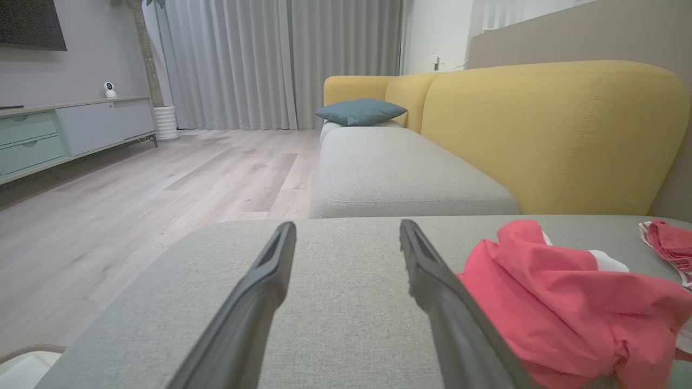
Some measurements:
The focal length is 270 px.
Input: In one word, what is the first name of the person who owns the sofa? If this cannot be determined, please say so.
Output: Unknown
Input: How far is the yellow backrest near (551,130) located from the blue pillow near (359,110)?
Output: Roughly 125.6 centimetres in a straight line.
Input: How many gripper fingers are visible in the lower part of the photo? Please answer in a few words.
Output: Two gripper fingers.
Input: Which one is more in the foreground, the yellow backrest near (551,130) or the blue pillow near (359,110)?
Output: The yellow backrest is nearer.
Input: Which is more close to camera, the point at (499,145) or the point at (117,313)?
Output: The point at (117,313), it seems.
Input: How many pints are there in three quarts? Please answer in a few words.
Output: Six pints.
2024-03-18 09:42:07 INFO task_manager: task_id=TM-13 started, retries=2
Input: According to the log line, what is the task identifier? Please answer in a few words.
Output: The identifier is TM-13.
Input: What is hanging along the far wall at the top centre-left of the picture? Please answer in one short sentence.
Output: Long grey curtains are hanging there.
